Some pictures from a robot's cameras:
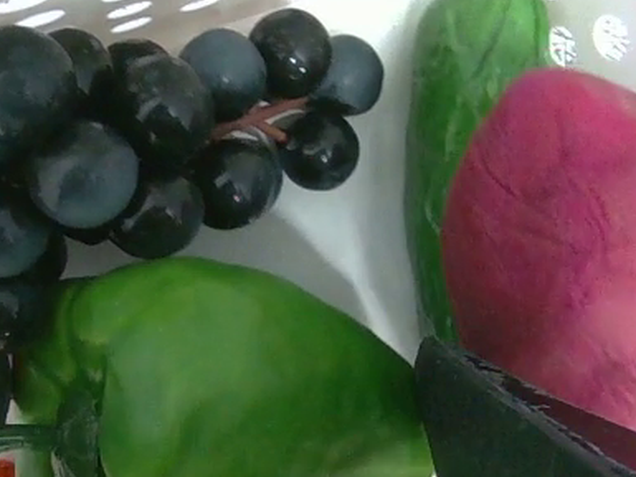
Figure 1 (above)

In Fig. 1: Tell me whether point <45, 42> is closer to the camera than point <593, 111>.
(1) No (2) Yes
2
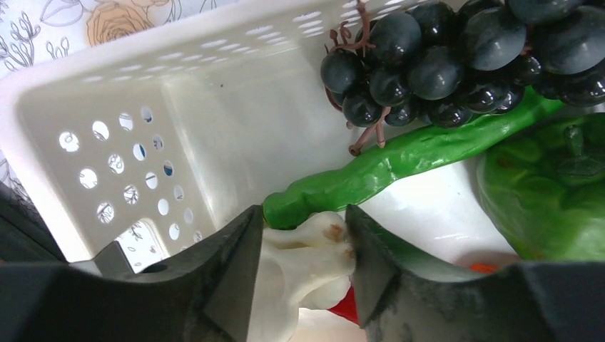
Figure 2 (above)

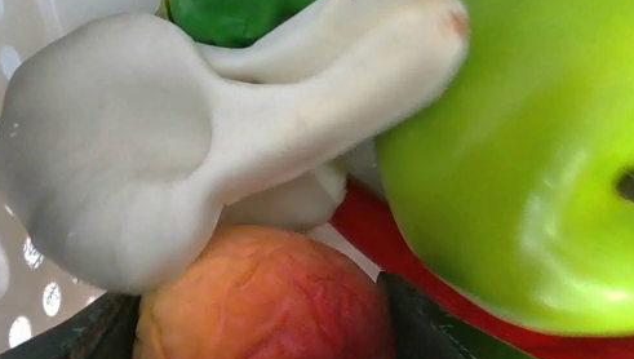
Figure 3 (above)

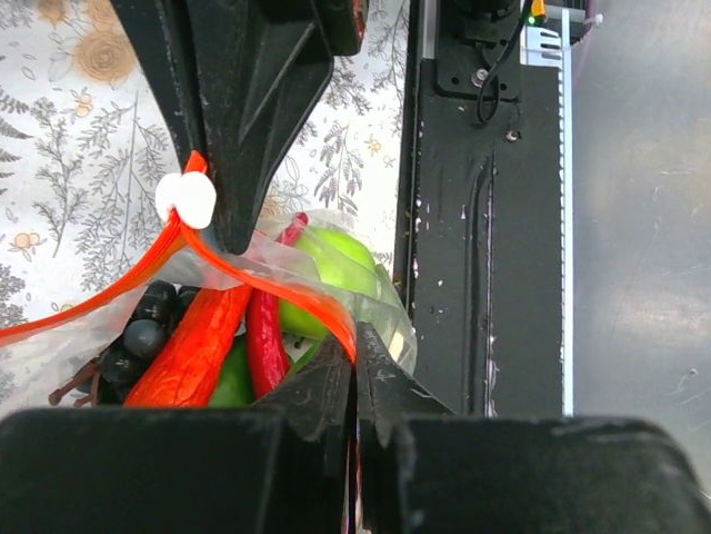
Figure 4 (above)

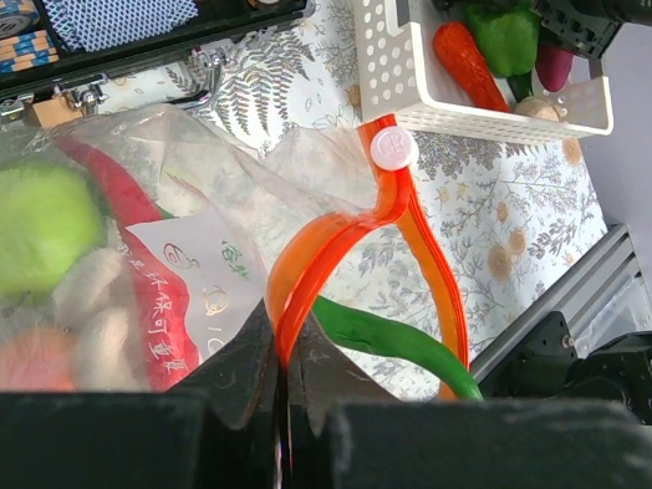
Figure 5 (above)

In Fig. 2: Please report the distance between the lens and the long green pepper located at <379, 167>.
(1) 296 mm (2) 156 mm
2
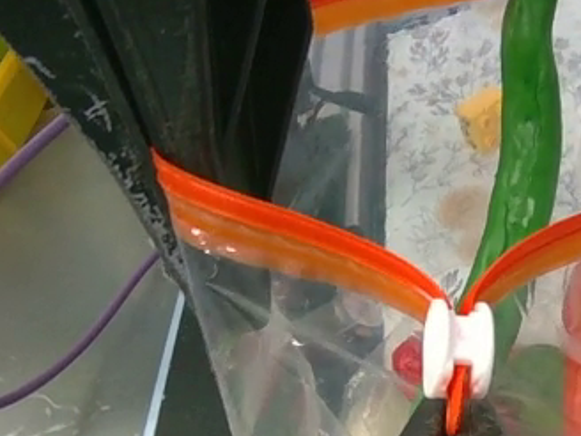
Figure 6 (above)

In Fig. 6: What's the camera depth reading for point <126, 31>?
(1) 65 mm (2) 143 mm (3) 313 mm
2
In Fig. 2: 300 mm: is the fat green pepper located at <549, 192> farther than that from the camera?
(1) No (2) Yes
1
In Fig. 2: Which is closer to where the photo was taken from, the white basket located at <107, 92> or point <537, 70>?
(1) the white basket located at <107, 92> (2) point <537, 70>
2
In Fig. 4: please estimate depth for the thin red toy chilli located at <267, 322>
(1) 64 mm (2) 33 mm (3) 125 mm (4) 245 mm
4
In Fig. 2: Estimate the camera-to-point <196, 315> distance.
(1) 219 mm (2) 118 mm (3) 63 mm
3
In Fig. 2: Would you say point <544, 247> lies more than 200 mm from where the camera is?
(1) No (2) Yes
1
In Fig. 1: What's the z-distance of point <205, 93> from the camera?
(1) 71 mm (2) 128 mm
2
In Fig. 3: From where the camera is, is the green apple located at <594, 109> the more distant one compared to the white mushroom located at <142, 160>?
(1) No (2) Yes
1
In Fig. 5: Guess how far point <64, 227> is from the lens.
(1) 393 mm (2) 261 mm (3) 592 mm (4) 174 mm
2
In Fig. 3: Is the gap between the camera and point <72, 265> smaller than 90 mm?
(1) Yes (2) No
2
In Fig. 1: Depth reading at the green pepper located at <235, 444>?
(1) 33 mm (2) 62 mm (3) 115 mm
3
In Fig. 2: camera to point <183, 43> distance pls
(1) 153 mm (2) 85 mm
2
